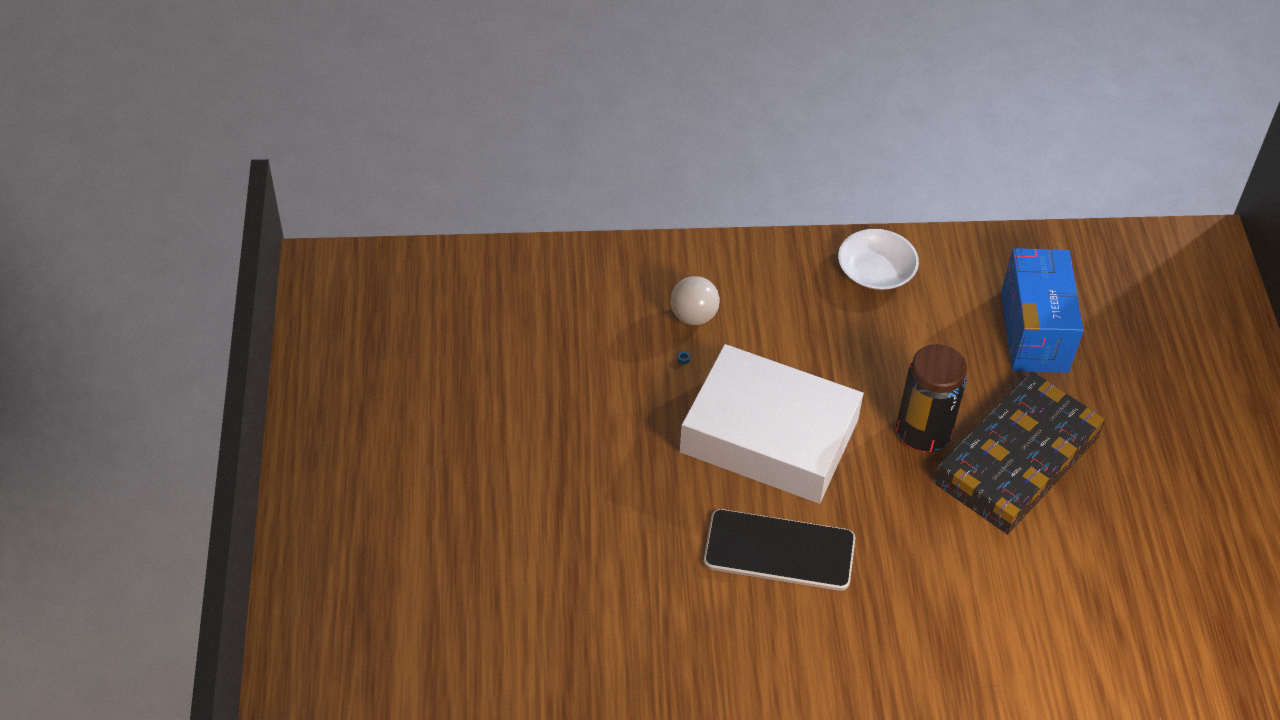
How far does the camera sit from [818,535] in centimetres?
193.1

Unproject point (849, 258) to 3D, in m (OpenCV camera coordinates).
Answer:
(0.251, -0.122, 2.178)

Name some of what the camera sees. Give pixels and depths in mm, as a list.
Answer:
- jar [931, 397]: 1931 mm
- ball [695, 300]: 2076 mm

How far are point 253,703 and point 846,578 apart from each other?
61.7 cm

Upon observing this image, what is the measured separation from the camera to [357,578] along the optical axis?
1.895 m

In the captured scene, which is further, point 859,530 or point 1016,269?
point 1016,269

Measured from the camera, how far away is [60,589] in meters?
2.875

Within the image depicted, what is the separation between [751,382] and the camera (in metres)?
2.001

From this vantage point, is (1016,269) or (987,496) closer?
(987,496)

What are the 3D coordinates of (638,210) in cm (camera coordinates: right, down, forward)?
(-0.3, -28.1, 341.3)

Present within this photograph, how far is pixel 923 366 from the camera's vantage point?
1931mm

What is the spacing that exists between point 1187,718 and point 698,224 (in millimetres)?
1749

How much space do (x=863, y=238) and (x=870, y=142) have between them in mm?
1389

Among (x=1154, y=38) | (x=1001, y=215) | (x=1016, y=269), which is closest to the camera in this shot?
(x=1016, y=269)

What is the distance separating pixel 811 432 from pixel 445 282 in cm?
48.8

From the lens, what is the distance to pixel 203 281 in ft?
10.762

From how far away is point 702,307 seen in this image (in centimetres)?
207.8

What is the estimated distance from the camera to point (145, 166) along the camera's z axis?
345.6 cm
